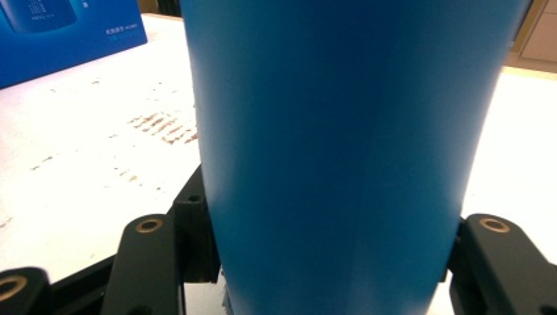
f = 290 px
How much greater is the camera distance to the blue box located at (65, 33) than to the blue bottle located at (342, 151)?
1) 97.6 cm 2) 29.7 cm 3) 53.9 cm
2
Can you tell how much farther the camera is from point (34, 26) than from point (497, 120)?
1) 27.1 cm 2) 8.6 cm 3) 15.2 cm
2
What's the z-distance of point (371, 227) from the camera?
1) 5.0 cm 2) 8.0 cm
1
